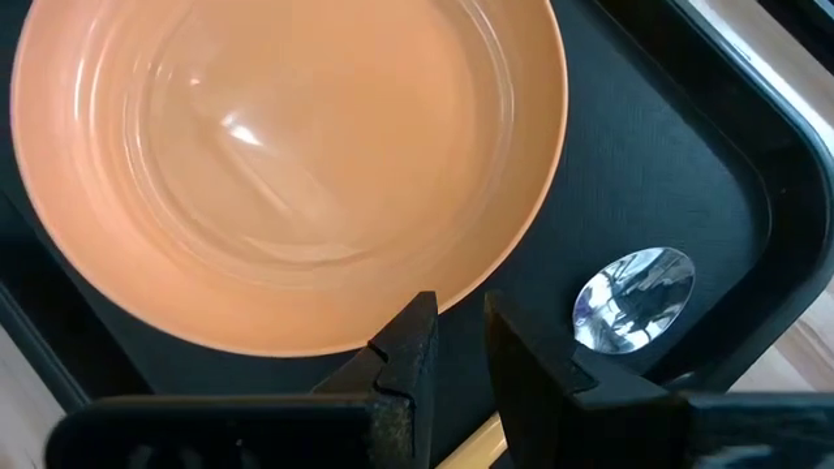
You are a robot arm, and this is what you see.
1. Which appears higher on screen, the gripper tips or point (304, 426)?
the gripper tips
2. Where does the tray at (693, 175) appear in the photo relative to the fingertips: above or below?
above
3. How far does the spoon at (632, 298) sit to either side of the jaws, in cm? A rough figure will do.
right by 9 centimetres
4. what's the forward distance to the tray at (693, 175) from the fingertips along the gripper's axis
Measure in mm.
133 millimetres
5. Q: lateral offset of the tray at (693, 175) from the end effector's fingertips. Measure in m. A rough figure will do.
right by 0.14 metres
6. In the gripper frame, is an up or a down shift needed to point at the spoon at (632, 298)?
down
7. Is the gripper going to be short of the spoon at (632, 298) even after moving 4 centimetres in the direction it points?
yes
